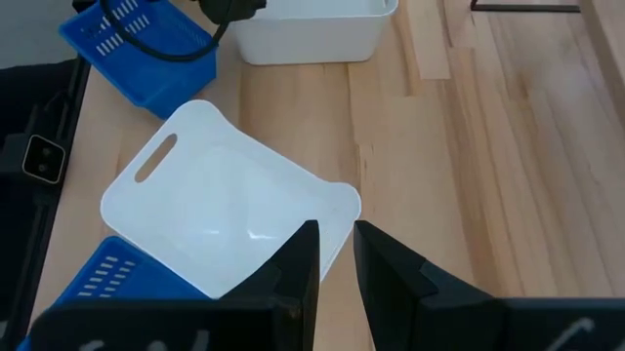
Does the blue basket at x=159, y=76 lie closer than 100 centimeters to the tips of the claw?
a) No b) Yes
b
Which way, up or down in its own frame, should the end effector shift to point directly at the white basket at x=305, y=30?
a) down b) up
b
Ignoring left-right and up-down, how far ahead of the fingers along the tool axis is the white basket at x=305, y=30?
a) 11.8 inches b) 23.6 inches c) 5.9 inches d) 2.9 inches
a
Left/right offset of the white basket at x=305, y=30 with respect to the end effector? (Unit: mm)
left by 18 millimeters
